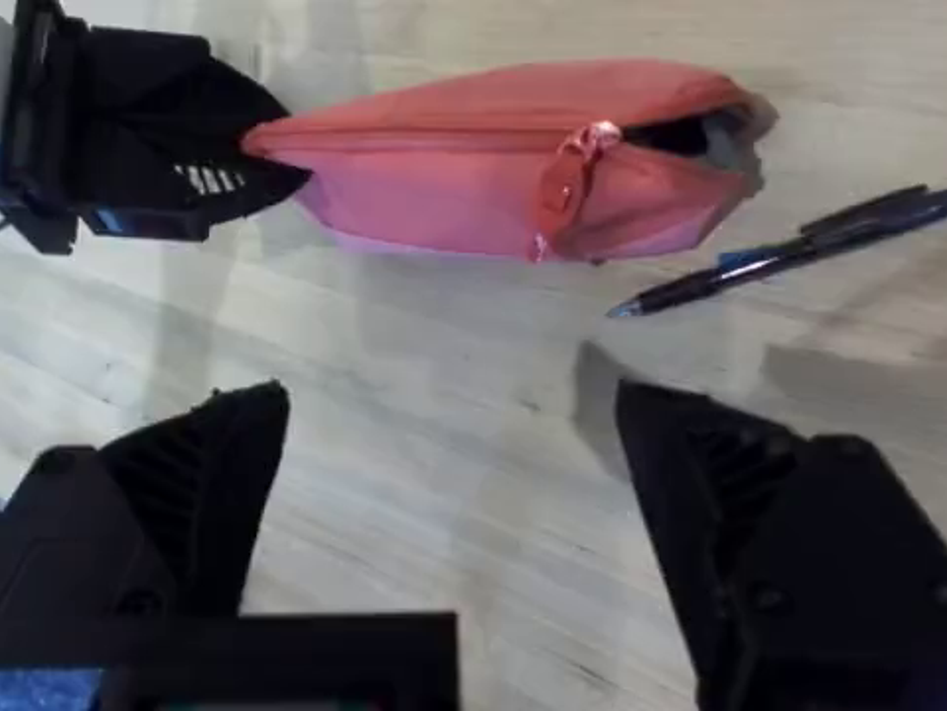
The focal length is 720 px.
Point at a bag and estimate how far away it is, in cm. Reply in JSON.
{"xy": [537, 160], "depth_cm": 27.9}
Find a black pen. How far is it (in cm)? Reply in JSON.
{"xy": [908, 208], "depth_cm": 28.1}
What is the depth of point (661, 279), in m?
0.339
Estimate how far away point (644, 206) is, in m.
0.282
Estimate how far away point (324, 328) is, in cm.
44.5
